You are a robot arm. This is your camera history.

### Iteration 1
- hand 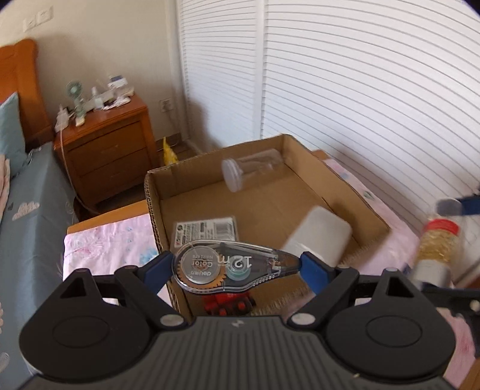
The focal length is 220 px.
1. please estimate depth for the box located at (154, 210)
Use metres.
roughly 0.274 meters
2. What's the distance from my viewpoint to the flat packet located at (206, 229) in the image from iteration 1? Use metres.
roughly 0.292 meters
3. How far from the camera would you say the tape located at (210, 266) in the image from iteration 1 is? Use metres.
roughly 0.139 meters

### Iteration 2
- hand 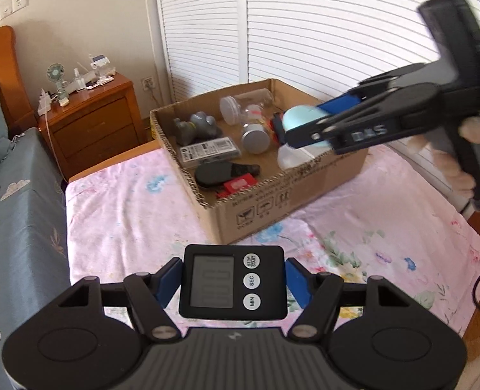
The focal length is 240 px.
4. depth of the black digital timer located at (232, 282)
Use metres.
roughly 0.138 meters
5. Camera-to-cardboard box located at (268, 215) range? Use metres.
roughly 0.267 meters
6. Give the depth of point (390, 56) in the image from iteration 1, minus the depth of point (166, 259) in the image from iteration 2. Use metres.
0.041 meters
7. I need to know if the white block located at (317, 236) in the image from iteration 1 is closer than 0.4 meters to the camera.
yep
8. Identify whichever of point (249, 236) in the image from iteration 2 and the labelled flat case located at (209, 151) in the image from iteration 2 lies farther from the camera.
the labelled flat case located at (209, 151) in the image from iteration 2
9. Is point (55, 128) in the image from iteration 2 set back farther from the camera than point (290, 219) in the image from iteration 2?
yep
